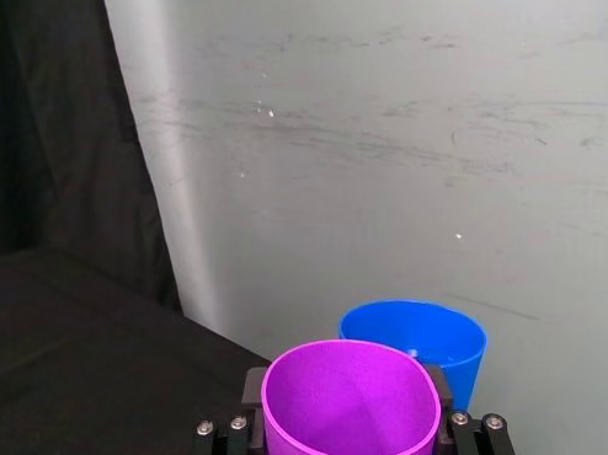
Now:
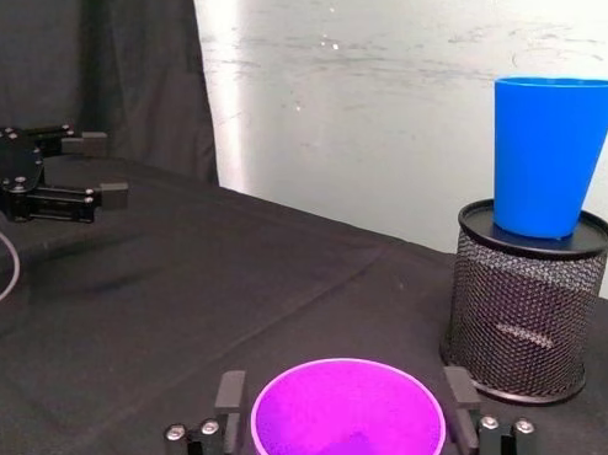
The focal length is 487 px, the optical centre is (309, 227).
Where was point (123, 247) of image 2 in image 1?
[3, 415]
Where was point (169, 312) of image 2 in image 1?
out of view
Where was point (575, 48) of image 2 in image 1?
[516, 129]
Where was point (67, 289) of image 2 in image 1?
out of view
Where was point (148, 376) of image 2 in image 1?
out of view
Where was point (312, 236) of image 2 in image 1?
[216, 384]
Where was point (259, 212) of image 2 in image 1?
[170, 339]
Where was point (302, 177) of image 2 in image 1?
[253, 244]
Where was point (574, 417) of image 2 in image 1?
out of view
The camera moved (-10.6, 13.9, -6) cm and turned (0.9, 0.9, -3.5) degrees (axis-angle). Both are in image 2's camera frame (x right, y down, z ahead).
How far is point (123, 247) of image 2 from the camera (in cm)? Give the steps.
In image 1: (3, 415)
Lens distortion: small
Without the rotation = (3, 415) rotated by (-0.9, -0.9, 3.5) degrees = (-21, 406)
Parallax in y = 406 − 247 = 159 px
Pixels from centre = 406 − 227 = 179 px
Depth = (focal length × move down − pixels from centre × move ahead) / parallax = (487 × 13.9 − 179 × (-6)) / 159 = (6769.3 − (-1074)) / 159 = 7843.3 / 159 = 49.3 cm
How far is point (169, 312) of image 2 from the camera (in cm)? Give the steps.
In image 1: out of view, so can't triangulate
Depth ≈ 37.3 cm
